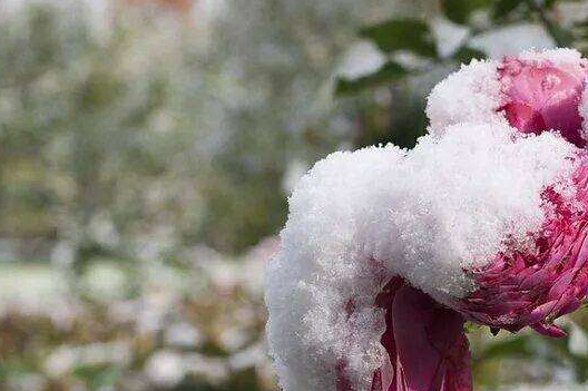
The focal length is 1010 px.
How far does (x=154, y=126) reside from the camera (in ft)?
47.0

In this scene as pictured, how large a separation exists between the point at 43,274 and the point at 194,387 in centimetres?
1579

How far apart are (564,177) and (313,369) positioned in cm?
14

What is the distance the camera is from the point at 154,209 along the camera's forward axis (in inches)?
453

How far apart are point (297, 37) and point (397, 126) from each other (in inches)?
291

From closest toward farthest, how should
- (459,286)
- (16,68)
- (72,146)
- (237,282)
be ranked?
(459,286) < (237,282) < (16,68) < (72,146)

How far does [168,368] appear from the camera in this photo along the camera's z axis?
4.47 m

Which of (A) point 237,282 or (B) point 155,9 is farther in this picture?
(B) point 155,9

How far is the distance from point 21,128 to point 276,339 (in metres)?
12.0

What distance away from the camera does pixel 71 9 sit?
1227 centimetres

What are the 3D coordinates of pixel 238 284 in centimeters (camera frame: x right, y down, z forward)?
(-41, 66, 754)

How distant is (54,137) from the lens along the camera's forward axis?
43.4ft

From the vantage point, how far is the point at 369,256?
1.47 feet

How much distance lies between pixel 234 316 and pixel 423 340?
19.9ft

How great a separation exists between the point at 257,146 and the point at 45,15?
356 cm

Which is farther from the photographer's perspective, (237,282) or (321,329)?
(237,282)

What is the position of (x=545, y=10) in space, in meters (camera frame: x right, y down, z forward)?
(0.23, -0.17, 0.93)

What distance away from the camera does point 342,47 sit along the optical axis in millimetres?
8874

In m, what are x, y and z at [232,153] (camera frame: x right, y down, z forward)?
(-0.55, -0.38, 9.13)

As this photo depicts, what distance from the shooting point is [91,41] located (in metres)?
12.9

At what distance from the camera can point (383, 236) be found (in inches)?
17.4

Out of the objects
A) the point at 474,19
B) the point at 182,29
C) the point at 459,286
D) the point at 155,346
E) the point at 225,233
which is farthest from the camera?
the point at 182,29

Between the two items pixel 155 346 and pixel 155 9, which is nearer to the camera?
pixel 155 346
